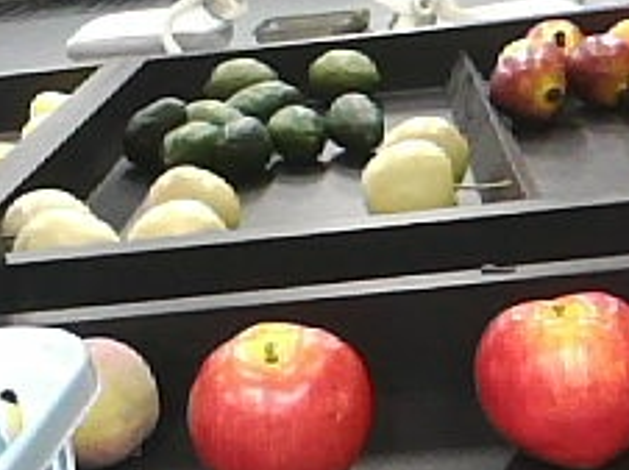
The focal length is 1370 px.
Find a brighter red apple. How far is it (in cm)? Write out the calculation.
Pixel: (569, 371)
Edges: (567, 296), (567, 465)
Size in the image = 465 - 296 = 169 px
Actual size ≈ 9.0 cm
Depth = focal length · actual size / size in the image = 1370 · 9.0 / 169 = 73.0 cm
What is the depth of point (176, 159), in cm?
131.2
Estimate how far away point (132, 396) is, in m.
0.79
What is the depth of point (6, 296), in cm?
93.1
